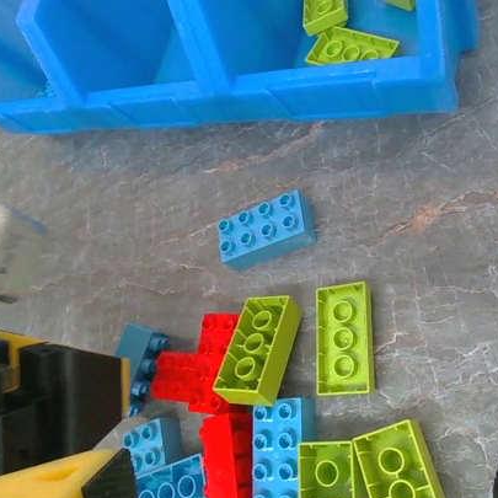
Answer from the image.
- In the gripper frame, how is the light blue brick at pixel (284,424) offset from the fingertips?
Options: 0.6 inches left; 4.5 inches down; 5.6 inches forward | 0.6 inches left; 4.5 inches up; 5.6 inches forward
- 0.6 inches left; 4.5 inches down; 5.6 inches forward
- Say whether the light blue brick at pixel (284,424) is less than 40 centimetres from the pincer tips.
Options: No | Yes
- Yes
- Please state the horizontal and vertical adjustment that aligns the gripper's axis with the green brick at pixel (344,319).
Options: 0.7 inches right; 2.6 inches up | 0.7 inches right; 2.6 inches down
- 0.7 inches right; 2.6 inches down
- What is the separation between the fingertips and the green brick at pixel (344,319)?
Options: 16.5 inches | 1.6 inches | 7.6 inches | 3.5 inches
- 7.6 inches
